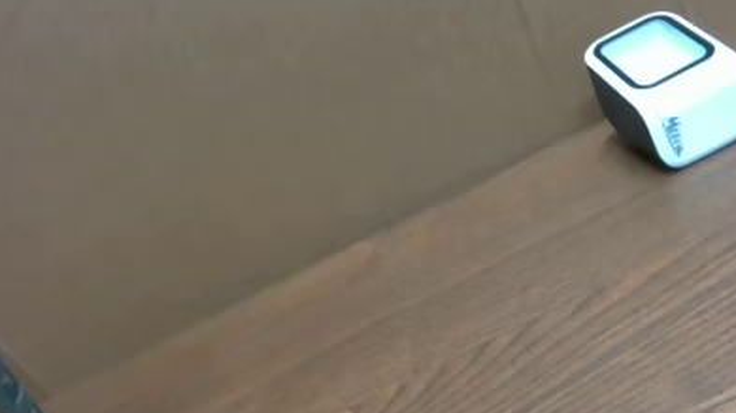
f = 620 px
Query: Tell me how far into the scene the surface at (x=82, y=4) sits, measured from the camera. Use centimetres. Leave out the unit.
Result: 58.2
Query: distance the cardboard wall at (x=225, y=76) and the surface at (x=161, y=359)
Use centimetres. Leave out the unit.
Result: 28.7
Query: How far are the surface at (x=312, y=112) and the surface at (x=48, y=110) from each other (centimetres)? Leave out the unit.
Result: 24.2
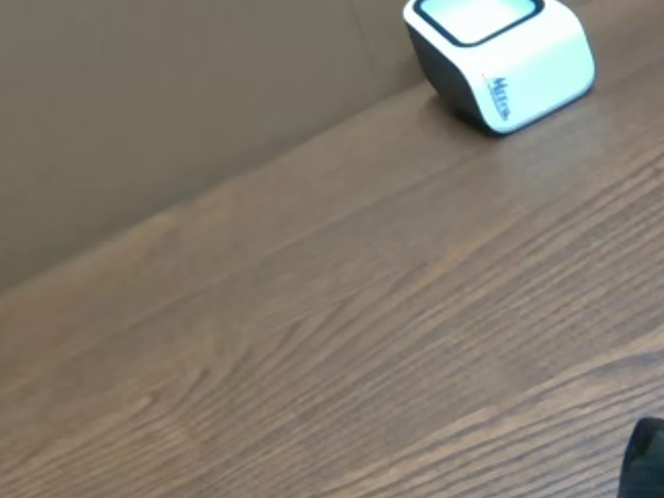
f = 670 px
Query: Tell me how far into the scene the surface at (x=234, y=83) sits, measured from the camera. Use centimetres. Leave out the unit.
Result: 60.0
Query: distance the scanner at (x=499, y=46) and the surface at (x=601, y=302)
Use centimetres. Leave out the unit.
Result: 21.8
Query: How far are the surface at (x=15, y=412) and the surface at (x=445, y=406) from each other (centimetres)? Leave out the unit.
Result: 30.3
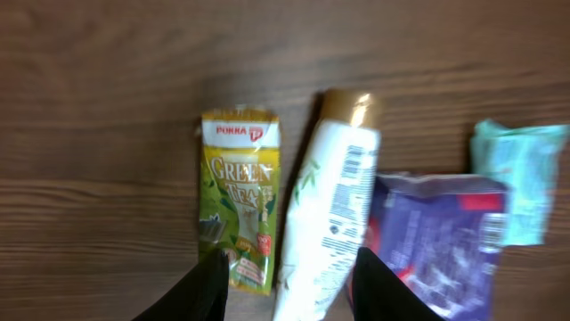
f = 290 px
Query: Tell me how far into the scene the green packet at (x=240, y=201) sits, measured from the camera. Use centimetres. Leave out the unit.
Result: 20.4
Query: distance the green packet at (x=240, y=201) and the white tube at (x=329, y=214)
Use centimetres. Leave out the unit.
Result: 7.4
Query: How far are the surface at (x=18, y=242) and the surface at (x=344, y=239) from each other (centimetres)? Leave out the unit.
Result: 25.9
